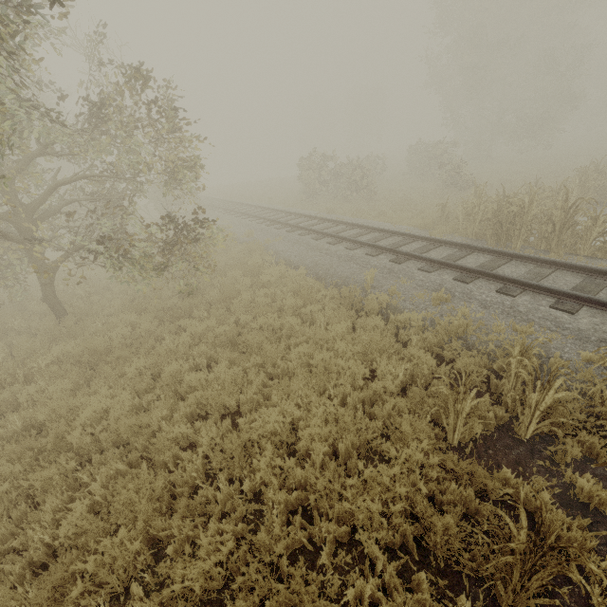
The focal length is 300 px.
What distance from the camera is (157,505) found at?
3.68m

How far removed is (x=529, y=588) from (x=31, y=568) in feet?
17.7

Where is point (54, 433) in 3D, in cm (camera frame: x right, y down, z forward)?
(-403, 211, 491)

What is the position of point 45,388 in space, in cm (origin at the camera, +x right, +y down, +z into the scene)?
(-548, 181, 646)

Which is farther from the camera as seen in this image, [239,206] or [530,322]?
[239,206]

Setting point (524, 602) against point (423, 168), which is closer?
point (524, 602)

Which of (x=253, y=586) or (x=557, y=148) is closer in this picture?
(x=253, y=586)

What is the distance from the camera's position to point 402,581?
3186 mm

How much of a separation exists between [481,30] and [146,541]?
3159cm

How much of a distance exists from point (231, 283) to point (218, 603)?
8.10 meters

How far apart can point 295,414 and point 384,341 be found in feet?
8.03

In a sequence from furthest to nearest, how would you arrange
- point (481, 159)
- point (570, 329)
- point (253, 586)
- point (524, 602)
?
point (481, 159) > point (570, 329) > point (253, 586) > point (524, 602)

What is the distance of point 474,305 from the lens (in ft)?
22.1

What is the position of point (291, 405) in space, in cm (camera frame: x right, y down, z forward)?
(-20, 171, 509)

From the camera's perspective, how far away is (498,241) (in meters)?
10.0

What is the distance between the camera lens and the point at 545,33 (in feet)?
90.0

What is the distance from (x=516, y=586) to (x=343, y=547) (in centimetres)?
168

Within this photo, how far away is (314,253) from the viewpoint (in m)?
11.2

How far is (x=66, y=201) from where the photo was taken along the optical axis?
882 centimetres

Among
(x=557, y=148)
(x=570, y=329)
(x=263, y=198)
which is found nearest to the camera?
(x=570, y=329)

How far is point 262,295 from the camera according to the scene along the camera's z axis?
8.80 m

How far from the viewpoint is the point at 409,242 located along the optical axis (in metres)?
10.4
